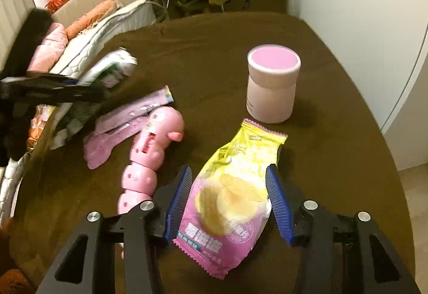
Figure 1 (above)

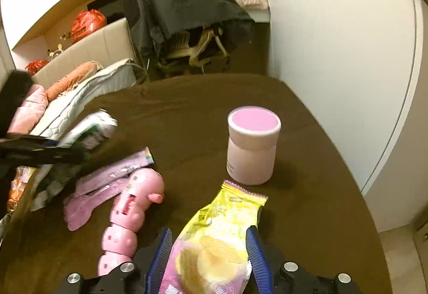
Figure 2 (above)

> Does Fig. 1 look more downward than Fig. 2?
Yes
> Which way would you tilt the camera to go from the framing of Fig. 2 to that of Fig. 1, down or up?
Down
